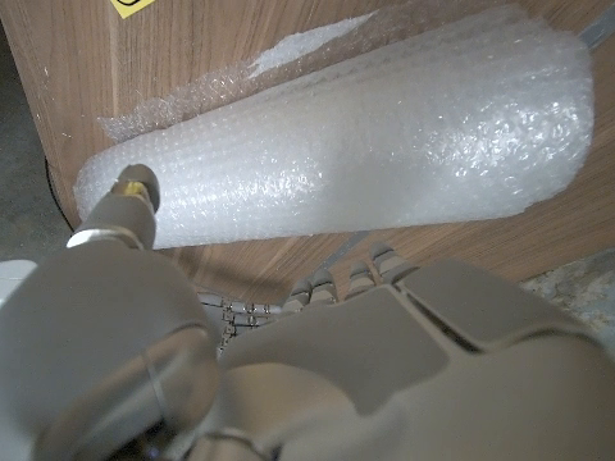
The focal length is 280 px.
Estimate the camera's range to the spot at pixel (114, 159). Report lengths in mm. 299 mm
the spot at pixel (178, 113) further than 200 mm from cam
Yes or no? yes
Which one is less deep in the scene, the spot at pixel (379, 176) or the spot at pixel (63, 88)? the spot at pixel (379, 176)
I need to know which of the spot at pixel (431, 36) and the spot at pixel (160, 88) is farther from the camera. the spot at pixel (160, 88)
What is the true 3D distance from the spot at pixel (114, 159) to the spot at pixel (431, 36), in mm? 319 mm
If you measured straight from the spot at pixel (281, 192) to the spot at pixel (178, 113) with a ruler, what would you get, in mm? 182 mm
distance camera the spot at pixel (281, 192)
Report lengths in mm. 238 mm
